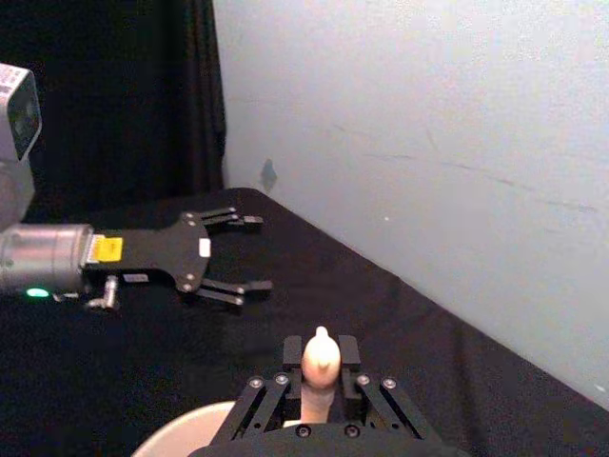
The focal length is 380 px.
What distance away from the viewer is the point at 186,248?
32.0 centimetres

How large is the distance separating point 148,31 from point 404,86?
2.019 feet

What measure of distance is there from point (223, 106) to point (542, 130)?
71.6cm

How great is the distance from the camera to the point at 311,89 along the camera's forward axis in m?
0.605

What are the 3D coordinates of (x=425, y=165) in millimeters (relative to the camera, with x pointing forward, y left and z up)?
(455, -150, 78)

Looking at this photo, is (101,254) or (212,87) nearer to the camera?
(101,254)

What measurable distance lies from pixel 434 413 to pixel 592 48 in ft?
1.092

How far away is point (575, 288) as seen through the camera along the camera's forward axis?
0.347 m

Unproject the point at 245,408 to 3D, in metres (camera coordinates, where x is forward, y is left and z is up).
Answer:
(0.119, 0.018, -0.058)

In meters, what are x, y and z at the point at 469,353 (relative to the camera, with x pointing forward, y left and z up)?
(0.400, -0.180, -0.134)

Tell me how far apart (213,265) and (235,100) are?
440mm

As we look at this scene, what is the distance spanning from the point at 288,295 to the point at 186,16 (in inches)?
26.20

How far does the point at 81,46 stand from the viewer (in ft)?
2.407

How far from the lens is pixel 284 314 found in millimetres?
459

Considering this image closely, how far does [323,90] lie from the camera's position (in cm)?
58.3

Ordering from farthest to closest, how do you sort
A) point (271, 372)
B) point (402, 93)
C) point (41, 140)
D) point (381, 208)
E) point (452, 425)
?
point (41, 140), point (381, 208), point (402, 93), point (271, 372), point (452, 425)

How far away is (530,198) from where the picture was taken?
1.187 ft

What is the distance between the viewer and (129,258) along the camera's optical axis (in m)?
0.303

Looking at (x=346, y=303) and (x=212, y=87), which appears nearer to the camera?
(x=346, y=303)

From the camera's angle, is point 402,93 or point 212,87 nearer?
point 402,93

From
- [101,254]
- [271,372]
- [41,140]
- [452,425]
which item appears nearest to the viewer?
[101,254]

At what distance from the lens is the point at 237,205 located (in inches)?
30.23

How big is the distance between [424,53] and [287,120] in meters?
0.311
